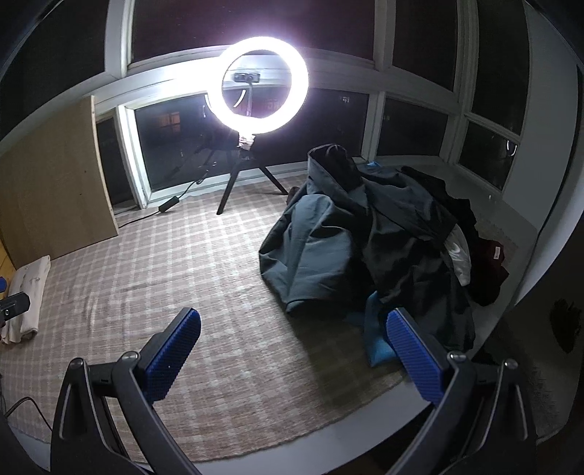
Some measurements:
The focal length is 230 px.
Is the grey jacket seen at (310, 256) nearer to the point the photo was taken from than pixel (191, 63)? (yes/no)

Yes

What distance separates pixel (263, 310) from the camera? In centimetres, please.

36.3 cm

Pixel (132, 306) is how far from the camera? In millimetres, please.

340 mm

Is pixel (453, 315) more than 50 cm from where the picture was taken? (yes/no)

No

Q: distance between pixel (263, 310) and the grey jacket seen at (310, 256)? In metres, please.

0.124 m

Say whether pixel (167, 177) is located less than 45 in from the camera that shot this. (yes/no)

Yes

